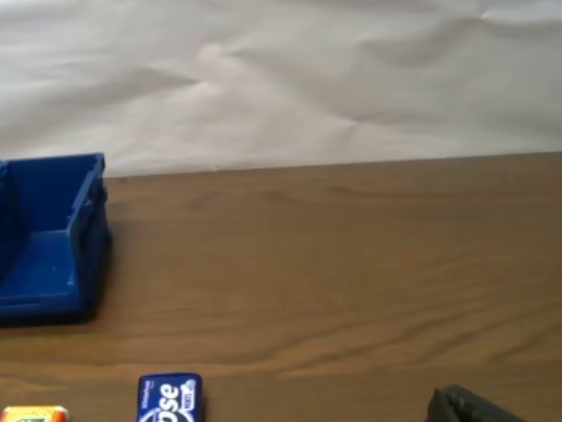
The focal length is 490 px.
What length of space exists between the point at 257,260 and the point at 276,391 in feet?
0.502

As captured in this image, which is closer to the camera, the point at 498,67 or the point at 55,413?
the point at 55,413

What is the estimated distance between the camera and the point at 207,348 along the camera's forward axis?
13.52 inches

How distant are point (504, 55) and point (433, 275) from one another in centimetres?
33.1

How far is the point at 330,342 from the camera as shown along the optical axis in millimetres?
357

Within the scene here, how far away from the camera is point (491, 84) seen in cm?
64.4

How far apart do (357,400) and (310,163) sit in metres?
0.380

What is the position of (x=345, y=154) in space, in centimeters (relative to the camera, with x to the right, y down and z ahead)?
(7.9, -7.2, 65.1)

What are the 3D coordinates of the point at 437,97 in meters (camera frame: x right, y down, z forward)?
(0.187, -0.137, 0.639)

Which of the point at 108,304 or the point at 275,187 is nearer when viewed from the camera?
the point at 108,304

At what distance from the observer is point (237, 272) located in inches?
16.96

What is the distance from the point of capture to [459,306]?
0.400 meters

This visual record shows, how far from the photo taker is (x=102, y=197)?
0.424 metres

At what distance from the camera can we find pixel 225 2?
0.533 meters

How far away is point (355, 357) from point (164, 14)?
403 mm

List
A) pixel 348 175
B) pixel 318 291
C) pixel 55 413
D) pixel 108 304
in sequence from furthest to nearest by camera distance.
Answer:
pixel 348 175 > pixel 318 291 > pixel 108 304 > pixel 55 413

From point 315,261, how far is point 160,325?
15.6 centimetres

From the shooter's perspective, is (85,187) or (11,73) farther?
(11,73)

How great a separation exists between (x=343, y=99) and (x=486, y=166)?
200mm

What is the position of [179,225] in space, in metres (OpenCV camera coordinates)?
(-0.106, 0.016, 0.499)

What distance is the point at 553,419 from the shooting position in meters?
0.308

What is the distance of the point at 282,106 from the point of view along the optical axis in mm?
602

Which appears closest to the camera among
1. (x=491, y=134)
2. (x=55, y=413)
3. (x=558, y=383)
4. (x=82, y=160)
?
(x=55, y=413)
